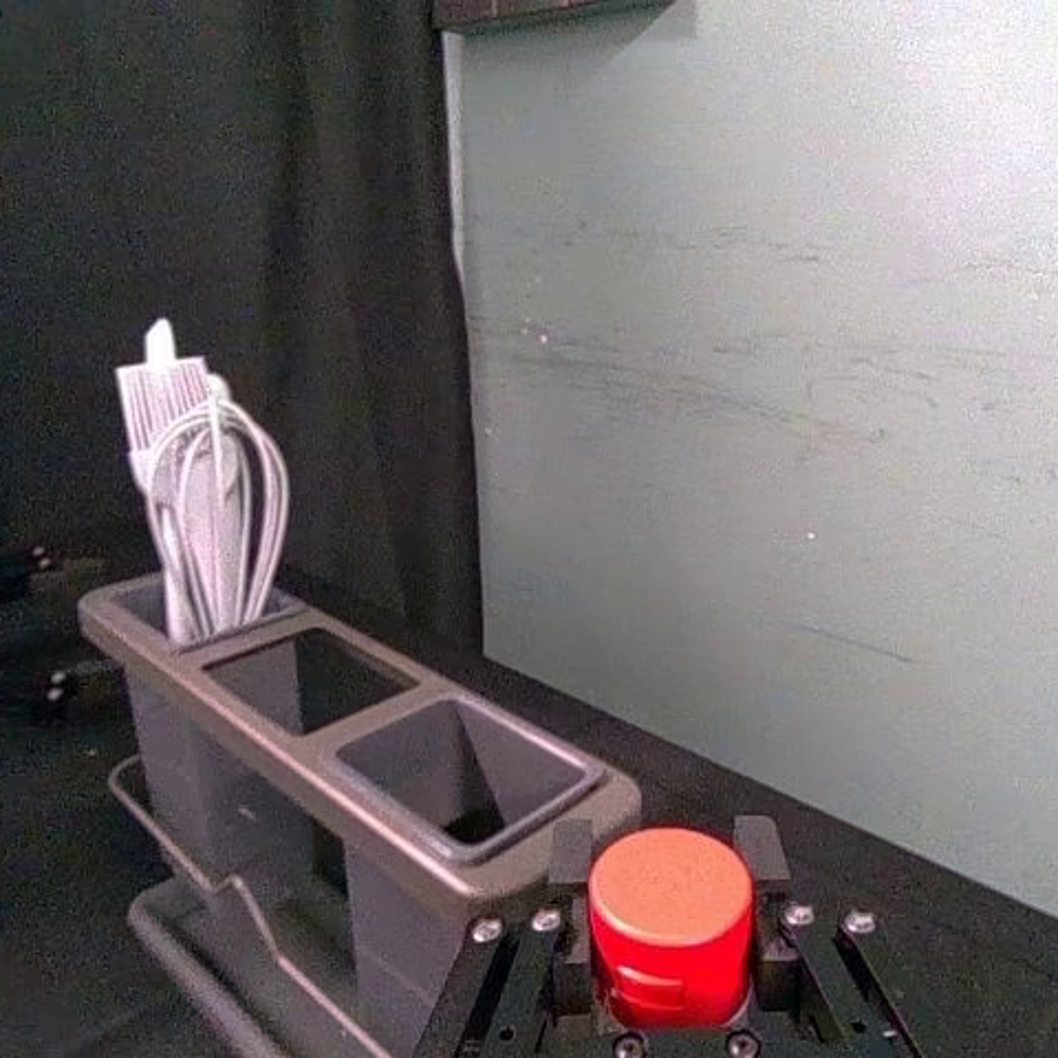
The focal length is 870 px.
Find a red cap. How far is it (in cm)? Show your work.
Location: (671, 922)
Endpoints: (589, 927), (754, 927)
Span in the image = 754 - 589 = 165 px
Physical span ~ 2.5 cm
Distance = focal length * physical span / span in the image = 870 * 2.5 / 165 = 13.2 cm
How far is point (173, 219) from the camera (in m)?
0.779
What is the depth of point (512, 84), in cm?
83.6
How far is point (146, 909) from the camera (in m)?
0.375
